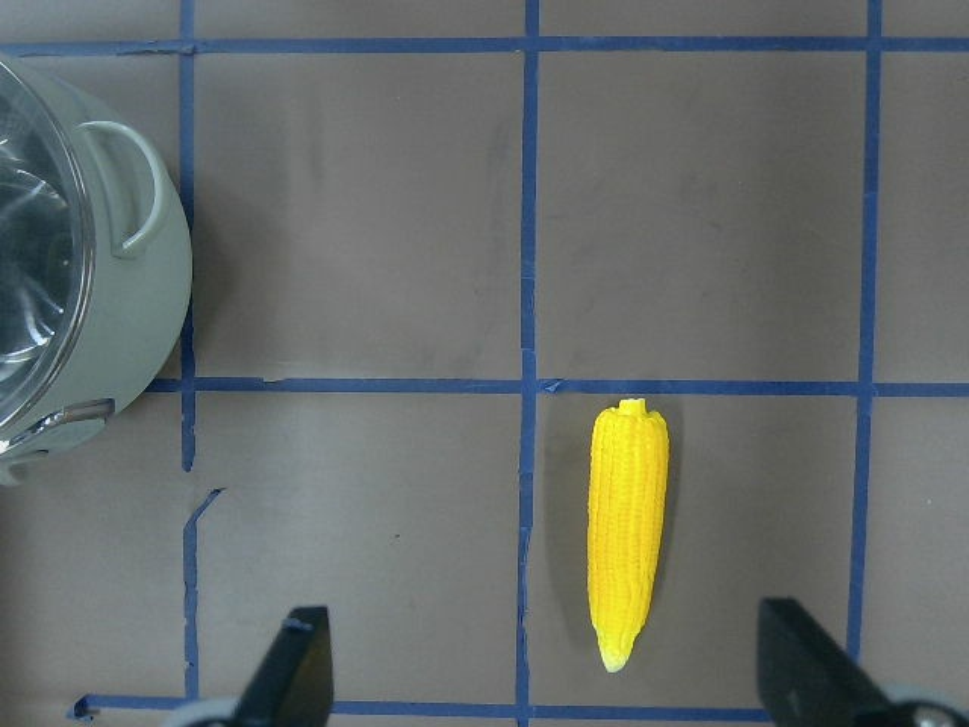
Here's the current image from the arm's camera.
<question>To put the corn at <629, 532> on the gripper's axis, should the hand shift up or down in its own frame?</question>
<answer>Move the gripper down.</answer>
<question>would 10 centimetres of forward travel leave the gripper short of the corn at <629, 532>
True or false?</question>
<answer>True</answer>
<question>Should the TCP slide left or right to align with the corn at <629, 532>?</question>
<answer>Looks like right.</answer>
